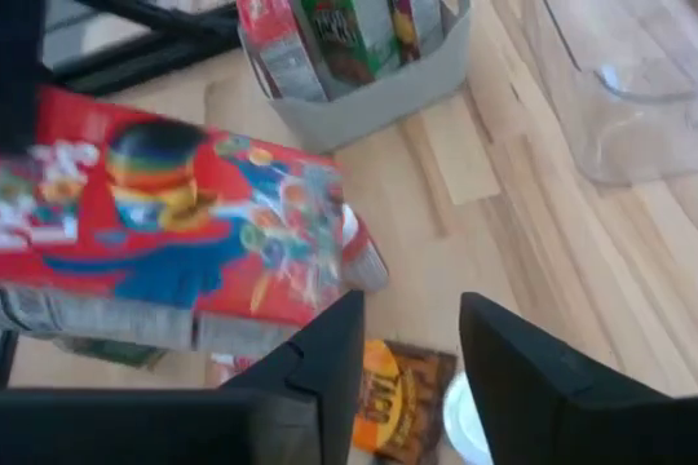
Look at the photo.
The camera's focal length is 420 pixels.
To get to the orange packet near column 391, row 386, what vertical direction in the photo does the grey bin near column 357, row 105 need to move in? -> down
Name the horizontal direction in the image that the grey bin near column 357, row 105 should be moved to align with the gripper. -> right
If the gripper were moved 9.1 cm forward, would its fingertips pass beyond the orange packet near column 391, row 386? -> no
